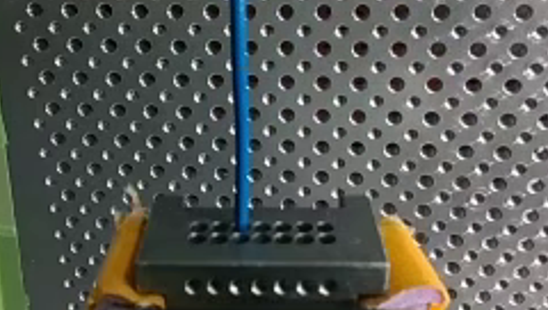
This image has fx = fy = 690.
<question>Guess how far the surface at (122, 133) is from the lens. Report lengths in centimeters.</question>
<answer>40.9</answer>
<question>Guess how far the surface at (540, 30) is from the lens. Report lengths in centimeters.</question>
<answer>35.5</answer>
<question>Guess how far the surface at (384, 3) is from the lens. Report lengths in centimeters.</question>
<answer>35.7</answer>
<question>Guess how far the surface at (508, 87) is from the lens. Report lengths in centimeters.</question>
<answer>37.2</answer>
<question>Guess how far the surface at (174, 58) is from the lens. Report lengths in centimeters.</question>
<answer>38.3</answer>
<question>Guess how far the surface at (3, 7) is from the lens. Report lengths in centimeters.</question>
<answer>37.9</answer>
